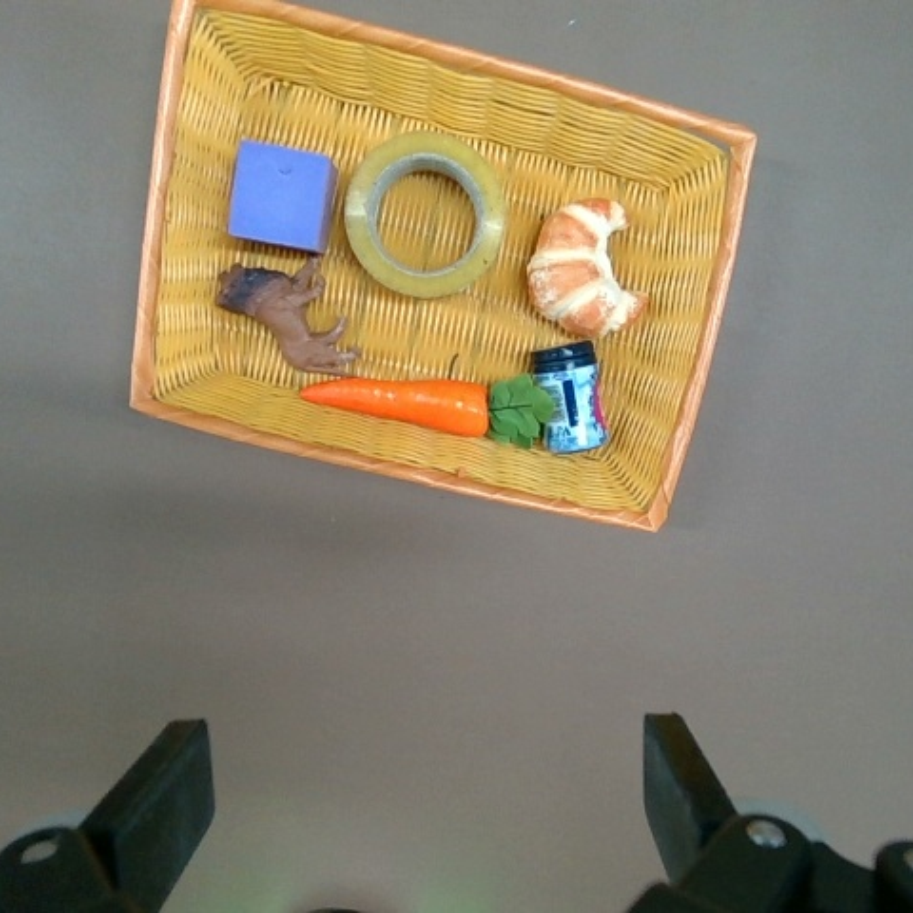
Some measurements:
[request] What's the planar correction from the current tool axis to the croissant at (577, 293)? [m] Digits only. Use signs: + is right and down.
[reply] [0.086, -0.135]
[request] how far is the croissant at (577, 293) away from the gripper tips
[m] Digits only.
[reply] 0.415
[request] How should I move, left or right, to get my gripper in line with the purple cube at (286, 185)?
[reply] left
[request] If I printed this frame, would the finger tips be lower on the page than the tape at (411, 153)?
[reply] yes
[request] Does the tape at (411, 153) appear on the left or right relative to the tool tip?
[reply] left
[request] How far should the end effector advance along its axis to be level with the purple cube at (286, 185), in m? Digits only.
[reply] 0.354
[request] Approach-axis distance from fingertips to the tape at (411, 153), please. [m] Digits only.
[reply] 0.373
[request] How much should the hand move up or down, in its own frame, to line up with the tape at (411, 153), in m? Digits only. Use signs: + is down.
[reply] -0.230
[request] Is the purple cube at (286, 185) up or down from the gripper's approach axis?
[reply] up
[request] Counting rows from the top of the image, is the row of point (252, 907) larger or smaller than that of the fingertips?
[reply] larger
